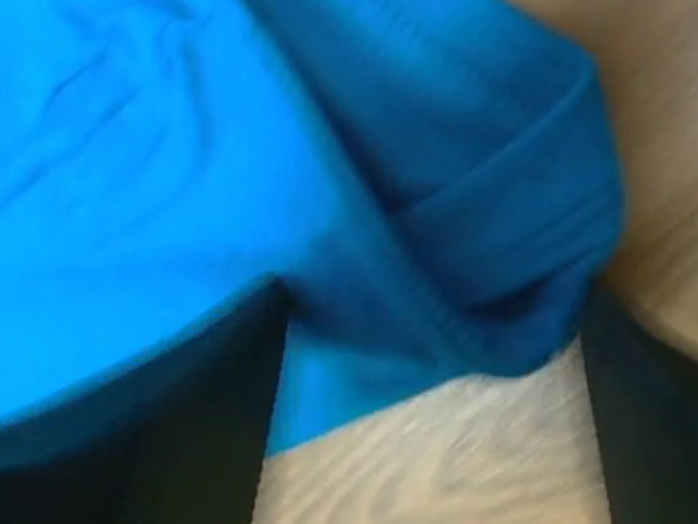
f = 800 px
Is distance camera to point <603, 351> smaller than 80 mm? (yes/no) no
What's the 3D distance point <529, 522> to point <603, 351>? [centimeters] about 7.5 cm
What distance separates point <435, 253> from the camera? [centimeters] about 14.5 cm
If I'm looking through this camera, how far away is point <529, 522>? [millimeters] about 172 mm
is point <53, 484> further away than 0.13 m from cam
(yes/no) no
